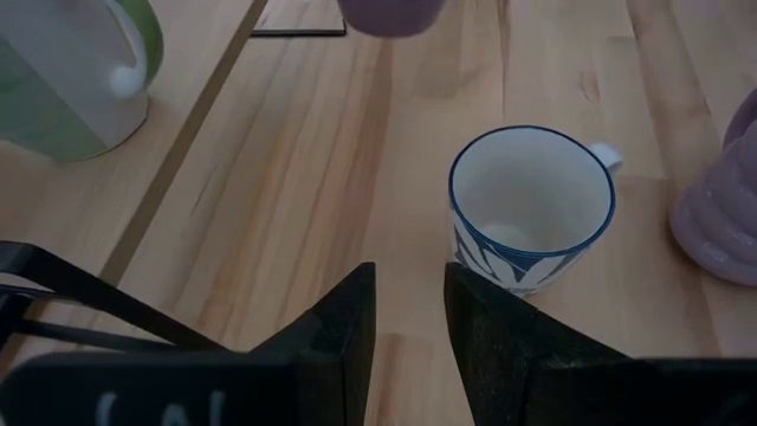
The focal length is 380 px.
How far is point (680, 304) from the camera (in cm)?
26.7
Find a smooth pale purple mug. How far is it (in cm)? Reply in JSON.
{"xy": [385, 18], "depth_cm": 20.6}
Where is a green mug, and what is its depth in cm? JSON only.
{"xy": [79, 45], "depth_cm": 15.4}
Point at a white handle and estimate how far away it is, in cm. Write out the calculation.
Pixel: (606, 153)
Opposite edges: (597, 143), (619, 168)
Size in pixels = sqrt((619 - 597)^2 + (168 - 143)^2) = 33 px
True size: about 2.0 cm
Depth = focal length * true size / size in pixels = 380 * 2.0 / 33 = 23.0 cm
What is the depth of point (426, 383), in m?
0.26
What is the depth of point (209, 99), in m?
0.22
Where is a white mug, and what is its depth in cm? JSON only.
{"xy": [532, 189], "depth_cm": 25.0}
